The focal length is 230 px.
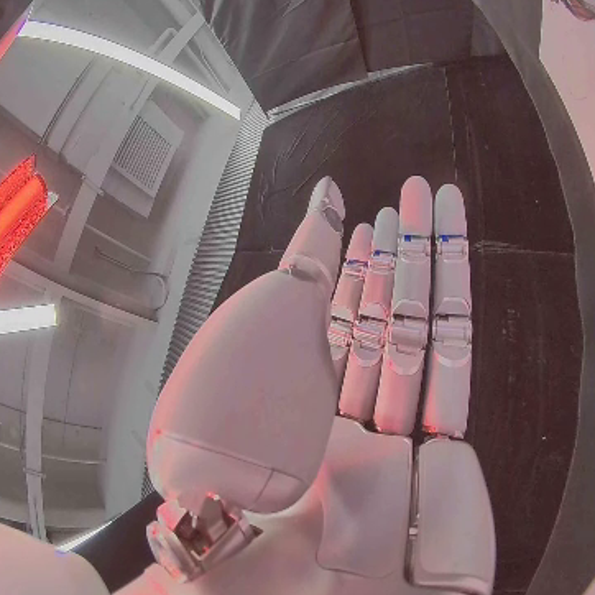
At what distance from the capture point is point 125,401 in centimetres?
134.0

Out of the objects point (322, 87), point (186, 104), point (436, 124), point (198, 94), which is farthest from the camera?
point (186, 104)

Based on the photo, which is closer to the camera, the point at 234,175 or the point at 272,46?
the point at 272,46

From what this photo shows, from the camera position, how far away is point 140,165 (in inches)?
60.04

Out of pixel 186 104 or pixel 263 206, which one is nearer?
pixel 263 206

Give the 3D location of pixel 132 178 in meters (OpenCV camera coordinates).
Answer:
(-1.411, -0.803, 1.481)

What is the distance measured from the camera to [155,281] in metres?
1.562

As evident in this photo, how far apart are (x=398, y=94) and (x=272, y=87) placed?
74.5cm

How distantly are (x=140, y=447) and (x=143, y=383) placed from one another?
0.364 m

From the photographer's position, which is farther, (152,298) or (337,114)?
(152,298)

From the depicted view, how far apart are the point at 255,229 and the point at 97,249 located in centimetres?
133.0

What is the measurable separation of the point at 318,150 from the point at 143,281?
1.588 metres

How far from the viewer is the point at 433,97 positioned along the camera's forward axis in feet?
2.278

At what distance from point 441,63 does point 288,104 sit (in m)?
0.904

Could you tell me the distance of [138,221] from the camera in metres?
1.567

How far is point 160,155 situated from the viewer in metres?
1.671

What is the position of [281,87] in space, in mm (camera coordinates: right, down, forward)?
(-91, -1006, 1105)

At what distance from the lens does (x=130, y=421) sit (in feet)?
4.195

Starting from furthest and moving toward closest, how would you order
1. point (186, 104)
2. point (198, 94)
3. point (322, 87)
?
1. point (186, 104)
2. point (198, 94)
3. point (322, 87)

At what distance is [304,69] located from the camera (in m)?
0.989

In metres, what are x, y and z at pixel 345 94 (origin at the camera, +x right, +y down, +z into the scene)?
(0.266, -0.874, 0.991)

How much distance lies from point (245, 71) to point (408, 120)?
3.096 ft

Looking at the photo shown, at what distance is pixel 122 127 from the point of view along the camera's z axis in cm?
121.0
